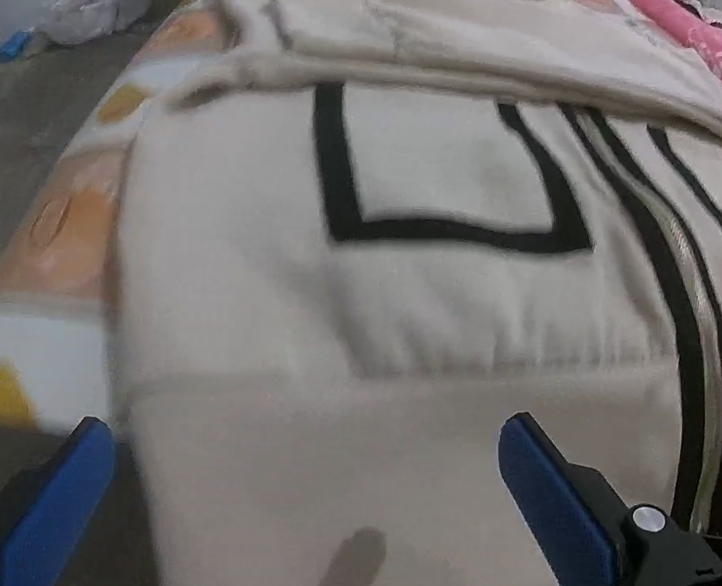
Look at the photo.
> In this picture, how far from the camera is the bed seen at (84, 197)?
7.1 inches
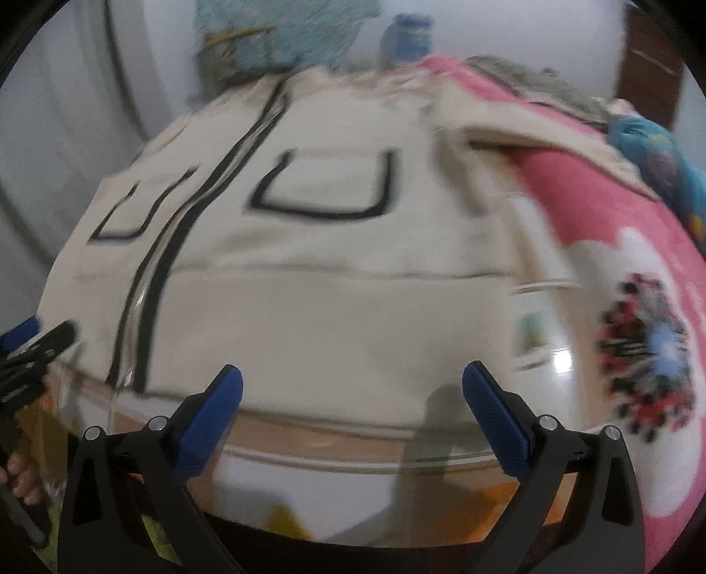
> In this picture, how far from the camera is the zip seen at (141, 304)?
5.7 inches
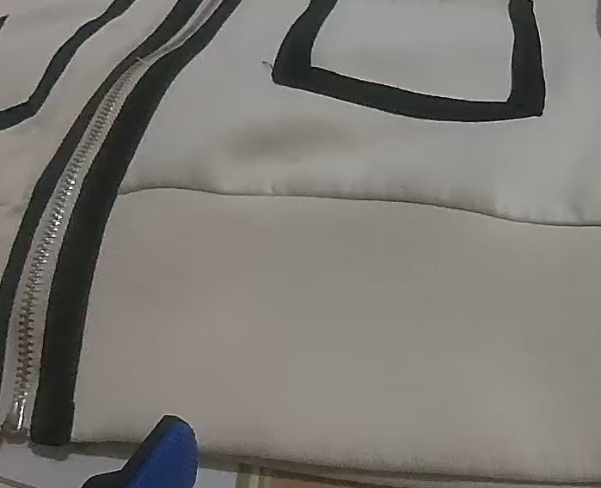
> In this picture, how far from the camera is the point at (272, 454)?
5.3 inches
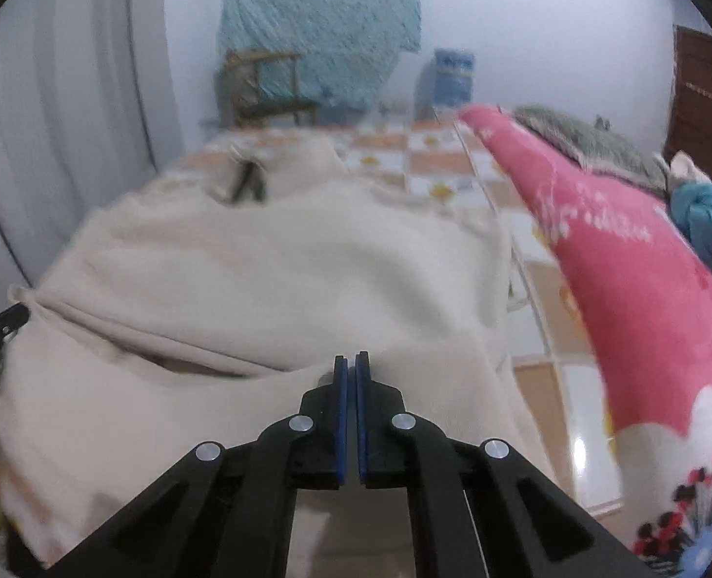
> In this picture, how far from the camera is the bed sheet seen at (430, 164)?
16.0 inches
